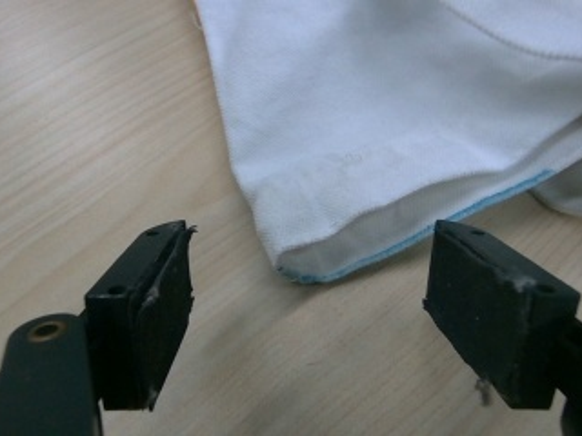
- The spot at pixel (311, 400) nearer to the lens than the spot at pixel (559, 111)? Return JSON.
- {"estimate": true}
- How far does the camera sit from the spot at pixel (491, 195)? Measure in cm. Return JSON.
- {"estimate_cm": 14.3}
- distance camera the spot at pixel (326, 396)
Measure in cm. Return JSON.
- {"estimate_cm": 12.4}
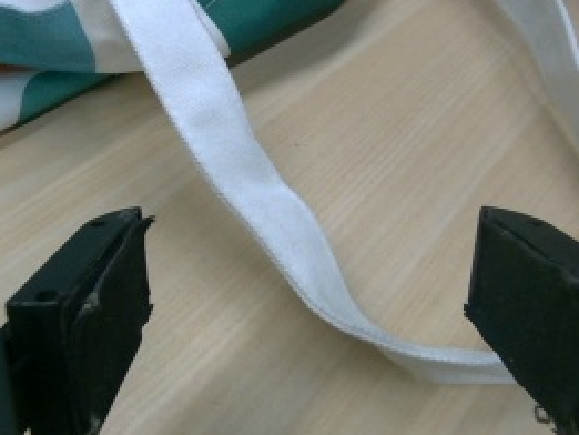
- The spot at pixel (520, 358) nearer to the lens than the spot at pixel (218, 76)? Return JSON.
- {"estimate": true}
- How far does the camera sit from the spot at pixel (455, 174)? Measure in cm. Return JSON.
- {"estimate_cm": 19.6}
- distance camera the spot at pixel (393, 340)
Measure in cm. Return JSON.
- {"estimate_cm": 14.6}
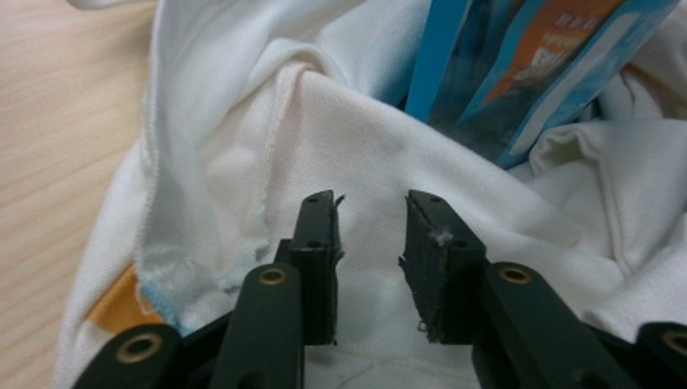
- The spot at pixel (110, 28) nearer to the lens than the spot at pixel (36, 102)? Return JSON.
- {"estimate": false}
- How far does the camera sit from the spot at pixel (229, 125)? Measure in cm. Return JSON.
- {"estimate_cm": 16.0}
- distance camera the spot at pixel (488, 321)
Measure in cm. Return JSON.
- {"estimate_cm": 6.8}
